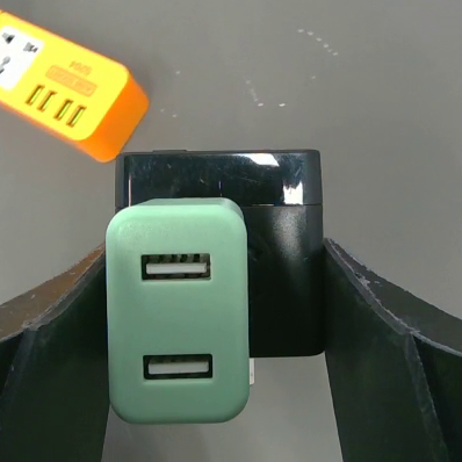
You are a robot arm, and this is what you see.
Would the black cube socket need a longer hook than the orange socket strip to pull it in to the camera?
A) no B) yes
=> A)
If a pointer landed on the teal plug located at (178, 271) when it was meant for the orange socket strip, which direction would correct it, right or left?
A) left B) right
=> A)
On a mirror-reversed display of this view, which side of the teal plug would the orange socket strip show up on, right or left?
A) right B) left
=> A)
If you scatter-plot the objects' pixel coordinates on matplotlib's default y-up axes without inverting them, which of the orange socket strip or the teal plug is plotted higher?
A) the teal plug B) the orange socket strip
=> A)
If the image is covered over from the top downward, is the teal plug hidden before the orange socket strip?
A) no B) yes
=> A)
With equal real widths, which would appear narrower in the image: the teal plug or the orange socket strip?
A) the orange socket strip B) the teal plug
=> A)
